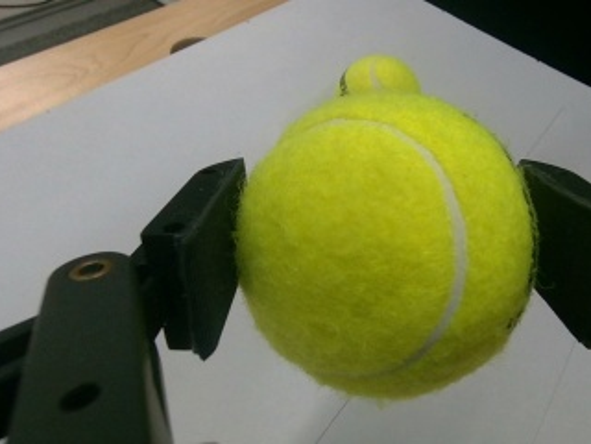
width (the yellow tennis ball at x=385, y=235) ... 66 mm
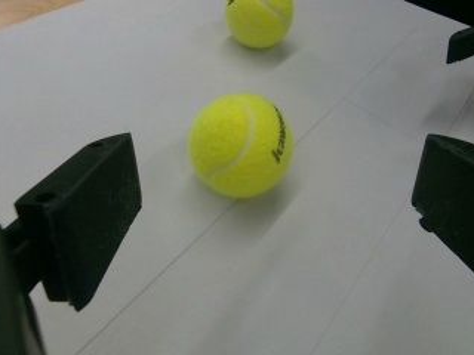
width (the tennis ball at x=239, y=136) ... 62 mm
